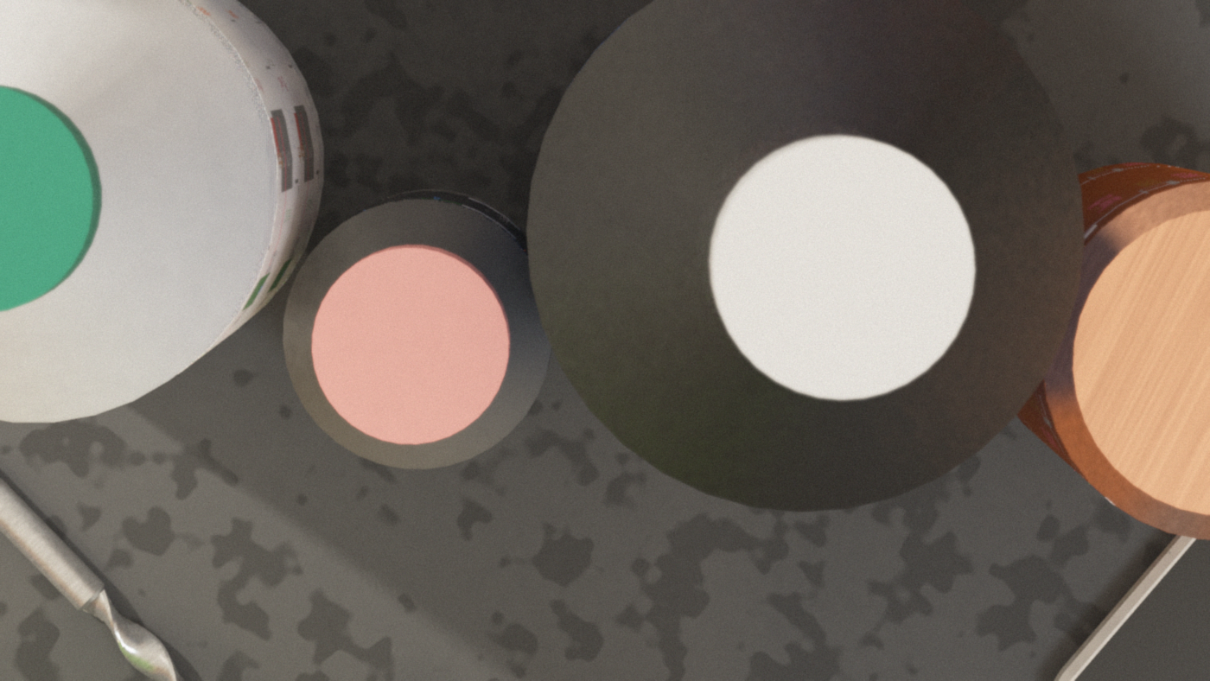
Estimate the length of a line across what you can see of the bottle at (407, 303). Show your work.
Actual size ≈ 4.3 cm
Edges: (384, 199), (443, 465)
Size in the image = √((443 - 384)² + (465 - 199)²) = 272 px
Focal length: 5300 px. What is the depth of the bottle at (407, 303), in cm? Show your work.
Distance = focal length · actual size / size in the image = 5300 · 4.3 / 272 = 83.8 cm
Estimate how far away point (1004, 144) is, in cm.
69.9
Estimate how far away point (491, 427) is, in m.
0.833
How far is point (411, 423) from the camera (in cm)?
80.8
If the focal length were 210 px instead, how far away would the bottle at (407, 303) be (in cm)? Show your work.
Distance = focal length · actual size / size in the image = 210 · 4.3 / 272 = 3.3 cm
